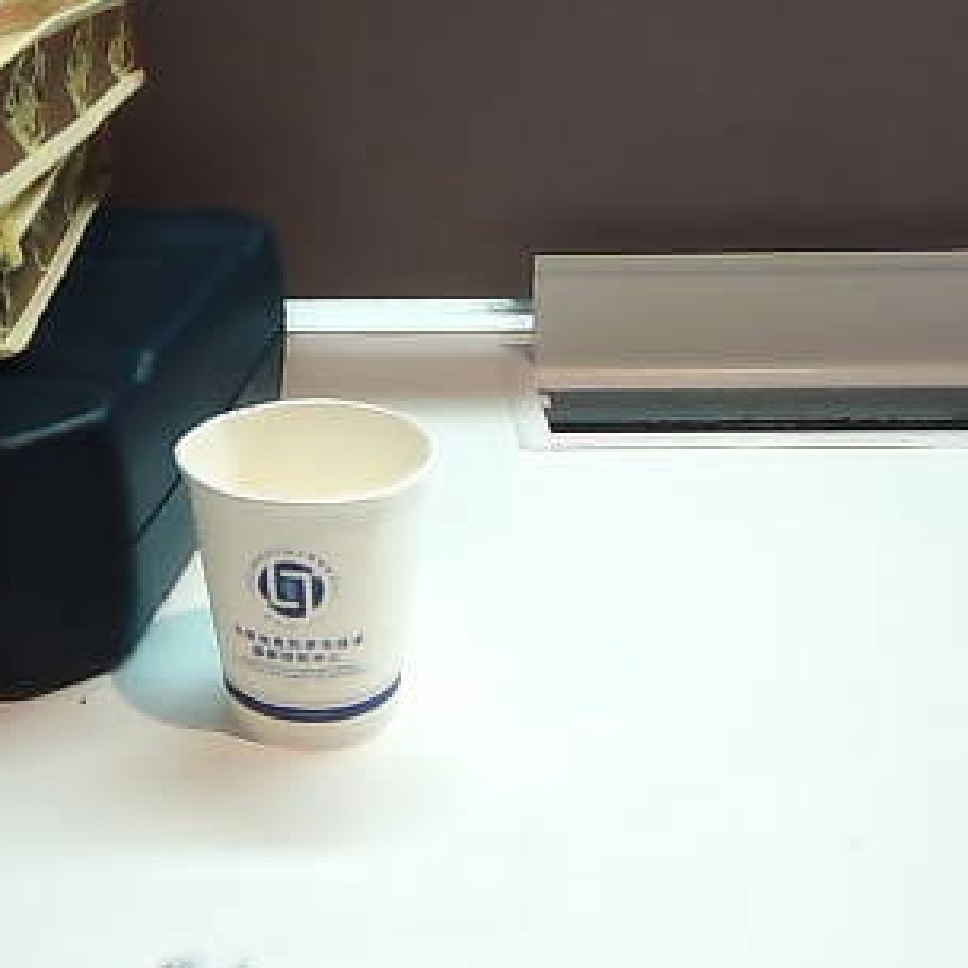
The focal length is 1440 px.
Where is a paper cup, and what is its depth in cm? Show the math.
Location: (320, 632)
Opposite edges: (304, 399), (304, 743)
Size in pixels = 743 - 399 = 344 px
Physical size ≈ 10.3 cm
Depth = focal length * physical size / size in pixels = 1440 * 10.3 / 344 = 43.1 cm
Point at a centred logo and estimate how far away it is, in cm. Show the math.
Location: (291, 577)
Opposite edges: (253, 585), (332, 585)
Size in pixels = 332 - 253 = 79 px
Physical size ≈ 2.2 cm
Depth = focal length * physical size / size in pixels = 1440 * 2.2 / 79 = 40.1 cm
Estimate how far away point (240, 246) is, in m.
0.59
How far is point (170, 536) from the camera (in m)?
0.49
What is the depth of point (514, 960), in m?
0.34
